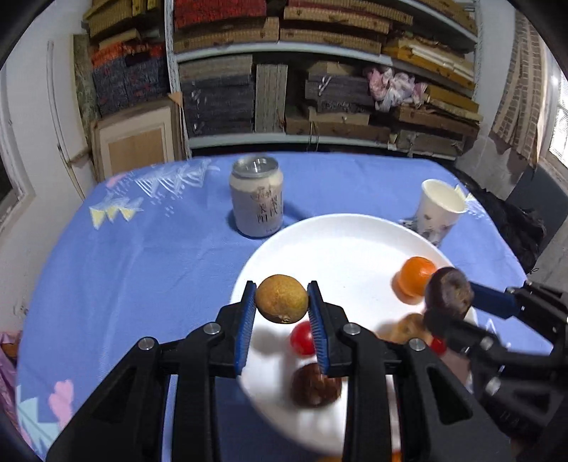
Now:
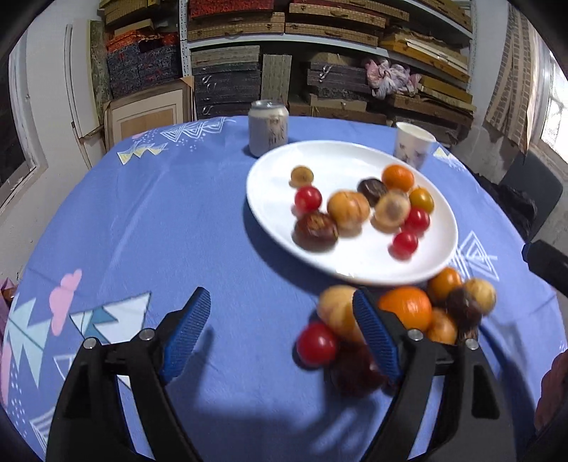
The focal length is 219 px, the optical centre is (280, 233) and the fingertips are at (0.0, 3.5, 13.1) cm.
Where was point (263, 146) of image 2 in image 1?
[251, 221]
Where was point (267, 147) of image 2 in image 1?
[256, 224]
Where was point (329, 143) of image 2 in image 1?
[334, 218]
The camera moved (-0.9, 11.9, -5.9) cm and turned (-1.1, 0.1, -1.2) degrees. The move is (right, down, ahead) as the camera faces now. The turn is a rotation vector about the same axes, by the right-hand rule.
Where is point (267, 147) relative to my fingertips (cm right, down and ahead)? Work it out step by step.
In image 1: (256, 224)
Lens distortion: too large to triangulate
Depth by eye ≈ 32.5 cm
Right of the camera ≈ -2.0 cm
Down from the camera ≈ -13.6 cm
Offset = (right, down, depth) - fingertips = (-2.0, -13.6, 32.5) - (0.0, 3.5, 13.1) = (-2.0, -17.1, 19.4) cm
Between the fingers? no
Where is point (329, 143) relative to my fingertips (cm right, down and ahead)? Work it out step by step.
In image 1: (334, 218)
Lens distortion: too large to triangulate
Depth by eye ≈ 31.4 cm
Right of the camera ≈ 7.6 cm
Down from the camera ≈ -14.0 cm
Offset = (right, down, depth) - fingertips = (7.6, -14.0, 31.4) - (0.0, 3.5, 13.1) = (7.6, -17.5, 18.3) cm
Between the fingers? no
